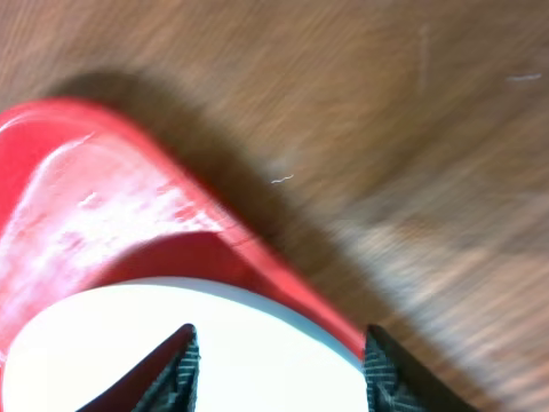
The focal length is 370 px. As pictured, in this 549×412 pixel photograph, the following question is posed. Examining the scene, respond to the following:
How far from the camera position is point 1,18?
0.131 m

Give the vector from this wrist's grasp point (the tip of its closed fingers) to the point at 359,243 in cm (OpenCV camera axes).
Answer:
(2.8, -2.2, 3.2)

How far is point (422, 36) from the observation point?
0.102 metres

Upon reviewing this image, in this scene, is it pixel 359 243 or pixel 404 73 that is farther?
pixel 359 243

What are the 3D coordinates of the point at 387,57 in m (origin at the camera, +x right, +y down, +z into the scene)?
(0.033, -0.043, 0.106)

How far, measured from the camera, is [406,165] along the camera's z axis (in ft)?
0.376

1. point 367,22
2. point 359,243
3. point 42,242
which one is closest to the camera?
point 367,22

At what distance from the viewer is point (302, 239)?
0.132 m

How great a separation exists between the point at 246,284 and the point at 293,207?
35 mm

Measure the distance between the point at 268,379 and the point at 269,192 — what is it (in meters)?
0.073

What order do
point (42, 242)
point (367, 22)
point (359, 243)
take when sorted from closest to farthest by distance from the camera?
point (367, 22), point (359, 243), point (42, 242)

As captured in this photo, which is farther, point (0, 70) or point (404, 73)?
point (0, 70)

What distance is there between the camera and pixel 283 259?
0.136 meters

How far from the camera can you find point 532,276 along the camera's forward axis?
11.7cm

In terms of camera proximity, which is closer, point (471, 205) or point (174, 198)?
point (471, 205)

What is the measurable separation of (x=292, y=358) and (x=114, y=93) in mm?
115

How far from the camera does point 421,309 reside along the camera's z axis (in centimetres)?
13.0

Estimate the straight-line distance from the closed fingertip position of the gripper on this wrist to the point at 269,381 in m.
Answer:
0.060

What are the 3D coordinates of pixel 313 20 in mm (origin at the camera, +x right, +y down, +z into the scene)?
(12, -54, 107)

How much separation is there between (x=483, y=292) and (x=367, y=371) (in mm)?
59

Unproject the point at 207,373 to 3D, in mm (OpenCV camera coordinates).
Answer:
(-27, 68, 151)

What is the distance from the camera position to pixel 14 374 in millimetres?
192

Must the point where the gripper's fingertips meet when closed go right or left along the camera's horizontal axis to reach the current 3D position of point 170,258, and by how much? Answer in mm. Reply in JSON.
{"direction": "left", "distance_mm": 41}

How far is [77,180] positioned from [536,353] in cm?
17.7

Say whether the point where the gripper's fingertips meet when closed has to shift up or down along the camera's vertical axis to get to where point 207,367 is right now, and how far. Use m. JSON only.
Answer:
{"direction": "down", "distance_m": 0.031}

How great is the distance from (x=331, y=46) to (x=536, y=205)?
78mm

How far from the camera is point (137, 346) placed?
160 mm
